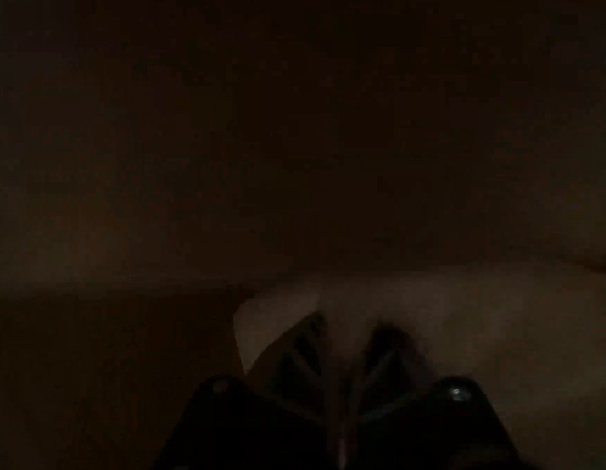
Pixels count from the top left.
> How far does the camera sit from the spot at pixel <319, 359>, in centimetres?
10.1 centimetres.
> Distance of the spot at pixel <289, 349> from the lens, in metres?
0.098 metres.
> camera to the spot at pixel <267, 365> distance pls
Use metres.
0.092 metres.
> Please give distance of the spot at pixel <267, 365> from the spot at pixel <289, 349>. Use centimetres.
0.9 centimetres.
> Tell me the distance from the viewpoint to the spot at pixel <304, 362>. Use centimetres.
9.5 centimetres.
